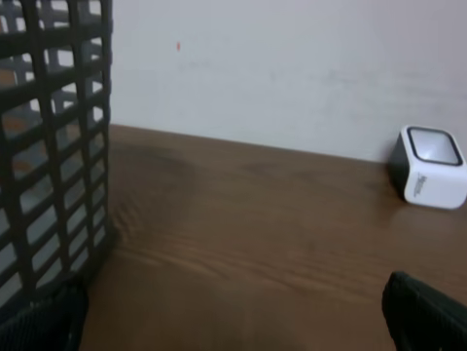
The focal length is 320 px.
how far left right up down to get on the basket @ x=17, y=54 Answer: 10.0 centimetres to the left and 5.9 centimetres up to line up with the basket.
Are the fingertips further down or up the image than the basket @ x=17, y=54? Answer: In the image, the fingertips appear further down.
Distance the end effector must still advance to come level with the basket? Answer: 8.4 centimetres from the fingertips.
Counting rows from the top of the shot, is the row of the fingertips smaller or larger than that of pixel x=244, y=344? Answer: The row number is smaller for the fingertips.
